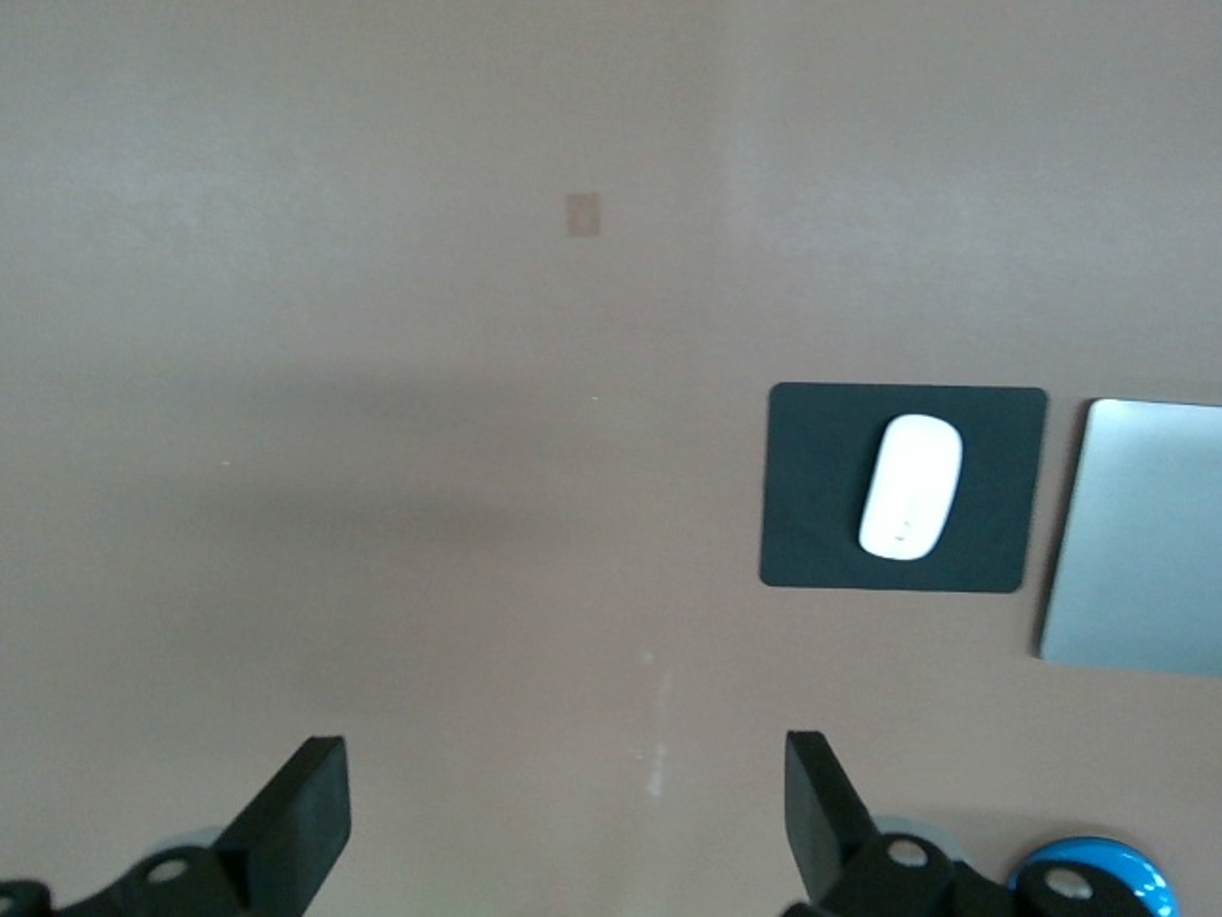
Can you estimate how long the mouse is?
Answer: 11.1 centimetres.
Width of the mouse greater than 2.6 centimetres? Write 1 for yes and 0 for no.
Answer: 1
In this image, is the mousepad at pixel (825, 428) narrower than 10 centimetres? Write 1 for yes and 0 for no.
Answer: 0
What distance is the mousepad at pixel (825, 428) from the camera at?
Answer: 56.1 centimetres.
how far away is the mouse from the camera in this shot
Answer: 55.0 centimetres.
